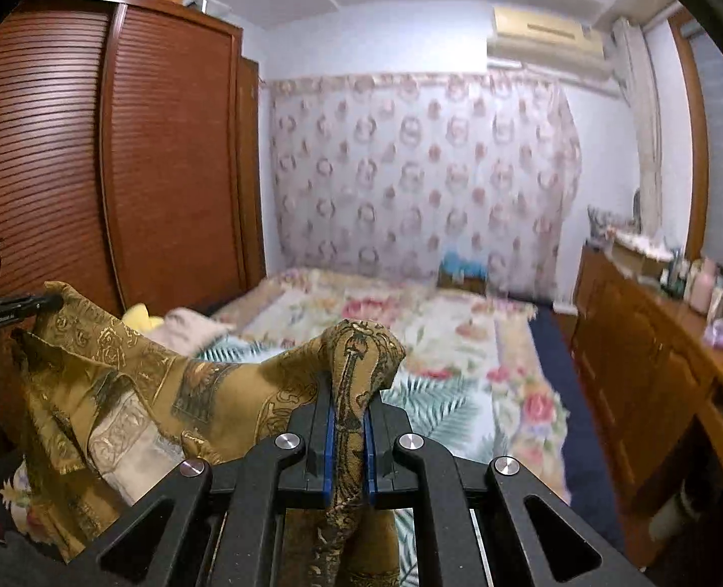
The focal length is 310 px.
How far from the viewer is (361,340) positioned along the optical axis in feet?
0.341

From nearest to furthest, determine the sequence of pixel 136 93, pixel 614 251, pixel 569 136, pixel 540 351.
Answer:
pixel 136 93 → pixel 540 351 → pixel 614 251 → pixel 569 136

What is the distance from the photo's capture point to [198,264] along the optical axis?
47.97 inches

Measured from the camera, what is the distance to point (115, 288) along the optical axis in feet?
2.725

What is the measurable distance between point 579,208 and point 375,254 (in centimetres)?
155.9

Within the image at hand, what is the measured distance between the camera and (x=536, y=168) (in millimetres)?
1711

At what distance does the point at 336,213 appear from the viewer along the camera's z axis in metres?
2.271

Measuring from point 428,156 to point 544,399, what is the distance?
1.681m

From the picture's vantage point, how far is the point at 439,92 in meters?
1.729

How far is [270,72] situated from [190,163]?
1532 millimetres

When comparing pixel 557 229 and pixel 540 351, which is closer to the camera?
pixel 540 351

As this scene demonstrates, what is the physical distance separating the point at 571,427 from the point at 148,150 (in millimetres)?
1652

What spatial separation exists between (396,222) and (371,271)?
0.415 metres

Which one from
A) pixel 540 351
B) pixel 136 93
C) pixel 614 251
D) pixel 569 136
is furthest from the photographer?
pixel 569 136

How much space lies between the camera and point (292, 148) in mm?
2161

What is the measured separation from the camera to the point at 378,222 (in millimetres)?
2204

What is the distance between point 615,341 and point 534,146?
4.271ft

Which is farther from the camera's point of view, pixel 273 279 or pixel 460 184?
pixel 460 184

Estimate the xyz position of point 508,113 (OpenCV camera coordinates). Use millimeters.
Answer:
(978, -1188, 1638)

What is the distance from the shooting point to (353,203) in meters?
2.201

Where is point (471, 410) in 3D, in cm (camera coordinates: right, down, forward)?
(18.7, 19.6, 48.0)

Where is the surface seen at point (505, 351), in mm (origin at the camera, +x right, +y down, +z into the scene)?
(547, 218, 1082)

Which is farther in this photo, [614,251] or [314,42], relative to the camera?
[314,42]
